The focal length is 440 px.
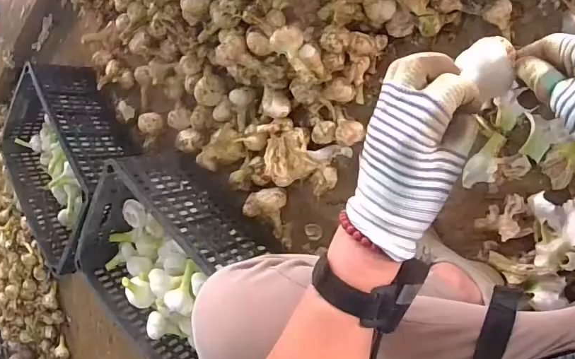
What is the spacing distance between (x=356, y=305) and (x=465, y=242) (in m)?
0.433

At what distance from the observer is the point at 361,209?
12.23 inches

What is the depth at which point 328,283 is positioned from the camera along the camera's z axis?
12.55 inches

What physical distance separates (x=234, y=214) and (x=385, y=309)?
59.1 centimetres

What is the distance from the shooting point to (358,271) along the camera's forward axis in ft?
1.005

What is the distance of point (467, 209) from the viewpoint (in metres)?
0.661

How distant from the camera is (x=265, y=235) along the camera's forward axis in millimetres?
854

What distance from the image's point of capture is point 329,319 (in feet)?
1.033

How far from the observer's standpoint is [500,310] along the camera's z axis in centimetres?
40.4

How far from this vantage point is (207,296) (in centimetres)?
40.3

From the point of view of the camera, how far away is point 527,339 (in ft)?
1.163

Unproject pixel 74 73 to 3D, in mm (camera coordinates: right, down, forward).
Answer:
(-581, -259, 1029)

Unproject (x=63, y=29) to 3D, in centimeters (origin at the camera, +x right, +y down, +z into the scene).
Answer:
(-73.5, -43.7, 117.7)

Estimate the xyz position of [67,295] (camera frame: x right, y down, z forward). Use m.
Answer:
(-0.792, 0.400, 1.341)
